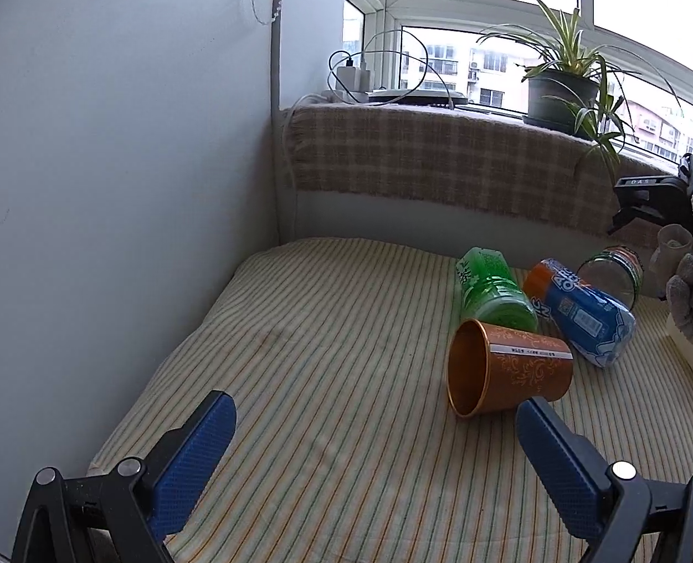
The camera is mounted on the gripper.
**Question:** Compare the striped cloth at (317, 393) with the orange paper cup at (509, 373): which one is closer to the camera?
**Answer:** The orange paper cup.

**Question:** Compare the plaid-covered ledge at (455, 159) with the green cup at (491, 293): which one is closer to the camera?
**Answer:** The green cup.

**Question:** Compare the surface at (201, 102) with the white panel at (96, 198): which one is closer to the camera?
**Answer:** The white panel at (96, 198).

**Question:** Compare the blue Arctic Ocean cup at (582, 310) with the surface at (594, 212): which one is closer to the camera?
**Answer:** The blue Arctic Ocean cup at (582, 310).

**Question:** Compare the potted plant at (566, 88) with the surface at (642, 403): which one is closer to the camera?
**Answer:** The surface at (642, 403).

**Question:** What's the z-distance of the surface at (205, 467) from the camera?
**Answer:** Approximately 8.3 cm.

